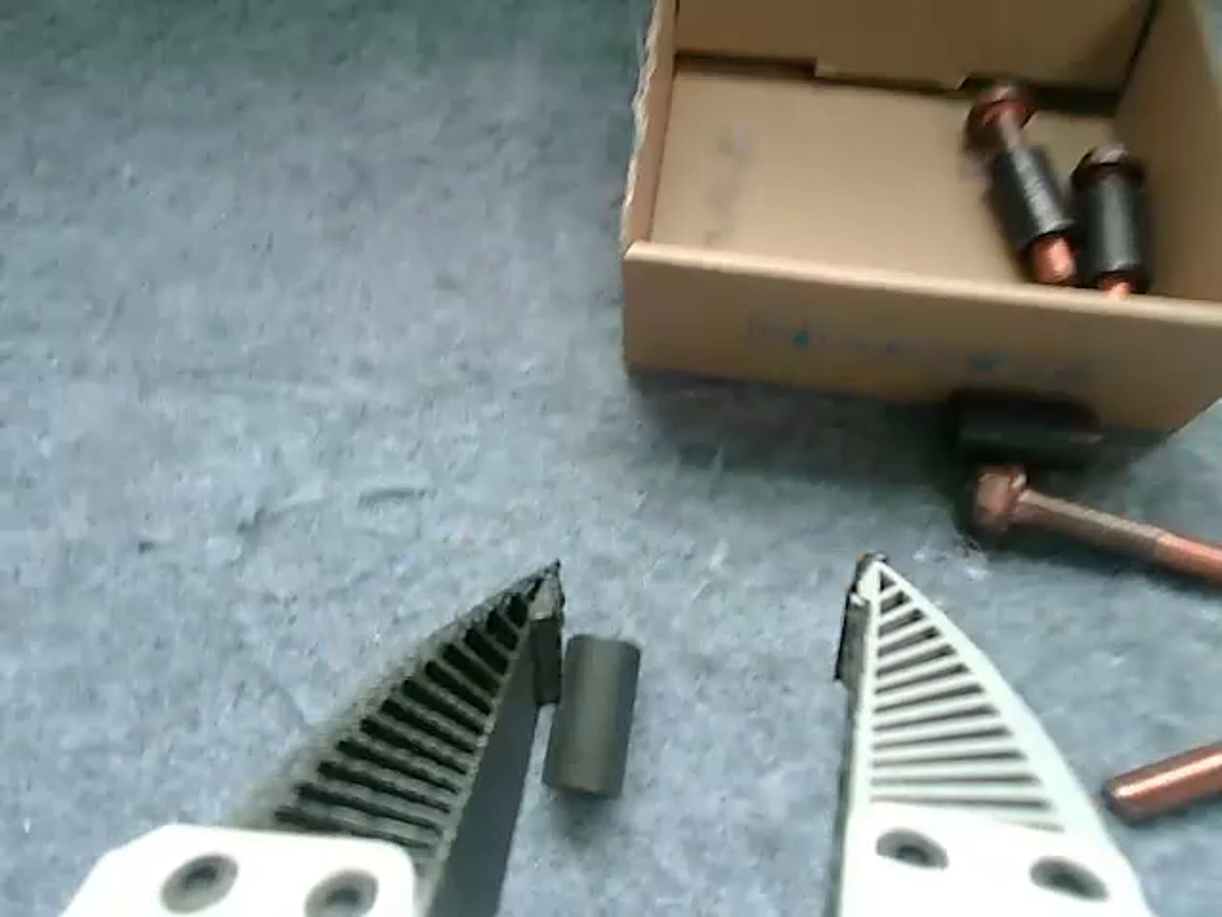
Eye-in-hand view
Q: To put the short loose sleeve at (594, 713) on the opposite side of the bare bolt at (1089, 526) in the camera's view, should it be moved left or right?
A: right
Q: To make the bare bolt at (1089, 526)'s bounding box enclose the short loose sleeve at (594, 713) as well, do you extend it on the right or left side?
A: left
